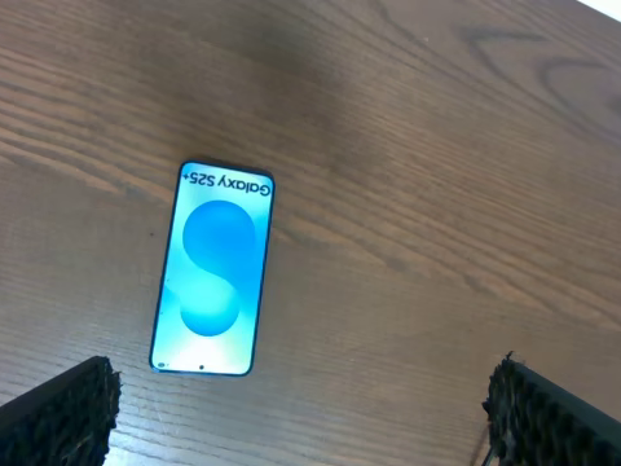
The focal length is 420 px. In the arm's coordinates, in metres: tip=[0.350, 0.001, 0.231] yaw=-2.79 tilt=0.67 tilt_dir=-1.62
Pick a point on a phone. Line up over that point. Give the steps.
Phone: pixel (205, 334)
Where the gripper would land: (213, 322)
Error right in the image ~ -0.007 m
Error up in the image ~ -0.009 m
Image right, in the arm's axes = (cos(yaw), sin(yaw)) = (cos(-2.79), sin(-2.79)) = (-0.939, -0.344)
Image up, in the arm's axes = (-sin(yaw), cos(yaw)) = (0.344, -0.939)
Move = error right * image right + error up * image up = -0.007 * (-0.939, -0.344) + (-0.009) * (0.344, -0.939) = (0.003, 0.011) m
Target = tip + move = (0.350, 0.001) + (0.003, 0.011) = (0.353, 0.012) m
Distance to move = sqrt(0.003**2 + 0.011**2) = 0.011 m
Lined up to begin with (within 0.02 m)? 0.011 < 0.02, so yes
